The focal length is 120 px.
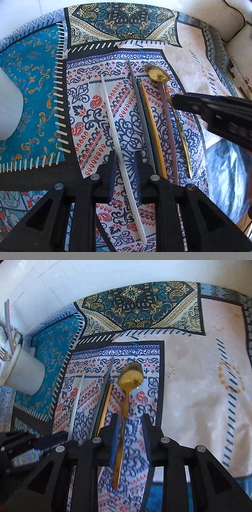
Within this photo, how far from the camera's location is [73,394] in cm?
18.2

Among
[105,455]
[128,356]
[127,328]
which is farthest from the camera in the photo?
[127,328]

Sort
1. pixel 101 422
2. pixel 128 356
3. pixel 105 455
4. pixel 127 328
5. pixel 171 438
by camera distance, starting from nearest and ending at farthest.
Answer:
pixel 105 455
pixel 171 438
pixel 101 422
pixel 128 356
pixel 127 328

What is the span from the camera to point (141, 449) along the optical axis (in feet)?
0.411

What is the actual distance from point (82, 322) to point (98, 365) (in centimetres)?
14.2

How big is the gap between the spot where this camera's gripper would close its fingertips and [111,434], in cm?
4.5

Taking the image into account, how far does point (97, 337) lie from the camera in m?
0.213

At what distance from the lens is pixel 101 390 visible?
0.168 meters

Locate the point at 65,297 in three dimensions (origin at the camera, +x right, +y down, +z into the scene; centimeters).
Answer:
(-13.7, -19.9, 19.0)

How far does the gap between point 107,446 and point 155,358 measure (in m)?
0.132

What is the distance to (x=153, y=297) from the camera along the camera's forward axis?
0.164 metres

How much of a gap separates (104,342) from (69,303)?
14.6 cm

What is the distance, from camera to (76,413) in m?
0.168

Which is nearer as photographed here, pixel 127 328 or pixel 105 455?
pixel 105 455

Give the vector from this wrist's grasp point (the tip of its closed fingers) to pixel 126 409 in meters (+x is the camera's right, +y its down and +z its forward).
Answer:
(-0.004, -0.009, 0.021)

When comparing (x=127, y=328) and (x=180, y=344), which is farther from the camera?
(x=127, y=328)

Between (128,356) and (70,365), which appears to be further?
(70,365)

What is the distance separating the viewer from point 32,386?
19.8 cm

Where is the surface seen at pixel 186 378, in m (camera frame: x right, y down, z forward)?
(0.078, -0.010, 0.141)

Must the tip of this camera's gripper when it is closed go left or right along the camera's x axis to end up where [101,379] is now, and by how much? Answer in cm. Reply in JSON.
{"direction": "left", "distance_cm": 4.2}

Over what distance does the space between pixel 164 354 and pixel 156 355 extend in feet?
0.040

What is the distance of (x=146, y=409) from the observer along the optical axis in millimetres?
143

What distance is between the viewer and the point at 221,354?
0.448ft

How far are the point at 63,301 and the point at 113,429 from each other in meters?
0.289

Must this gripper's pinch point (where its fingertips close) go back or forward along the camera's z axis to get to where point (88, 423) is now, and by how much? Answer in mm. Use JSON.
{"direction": "forward", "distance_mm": 29}

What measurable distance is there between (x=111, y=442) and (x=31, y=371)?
0.225 meters

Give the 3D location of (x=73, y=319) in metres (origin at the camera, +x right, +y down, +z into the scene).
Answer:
(-0.128, -0.161, 0.238)
